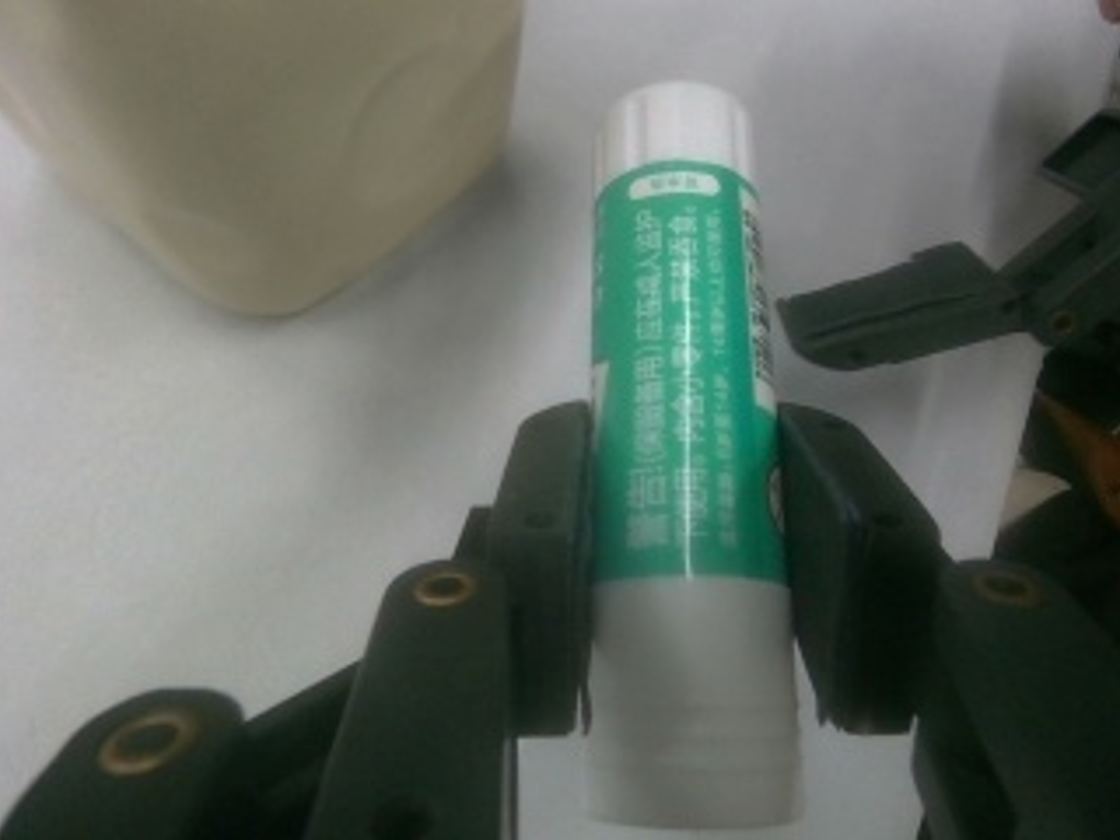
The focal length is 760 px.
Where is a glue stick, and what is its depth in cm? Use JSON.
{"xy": [694, 736], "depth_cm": 7.7}
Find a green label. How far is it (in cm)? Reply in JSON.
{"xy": [684, 393], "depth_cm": 8.2}
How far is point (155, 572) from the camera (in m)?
0.137
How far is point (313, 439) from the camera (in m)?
0.151
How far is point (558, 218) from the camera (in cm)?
18.2
